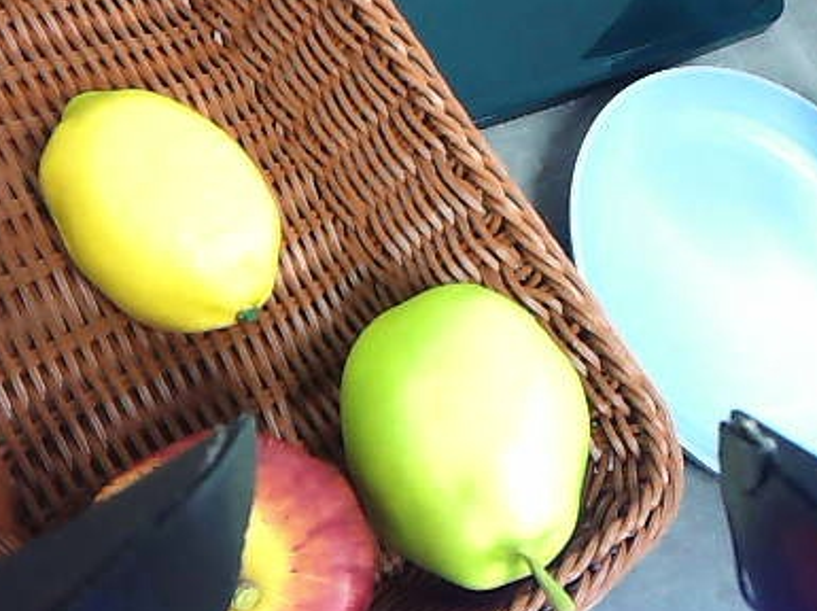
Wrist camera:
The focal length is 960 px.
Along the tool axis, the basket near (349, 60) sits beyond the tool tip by 21.8 cm.
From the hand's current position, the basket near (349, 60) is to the left.
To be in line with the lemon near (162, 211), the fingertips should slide 9.0 cm to the left.
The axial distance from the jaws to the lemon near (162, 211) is 13.6 cm.
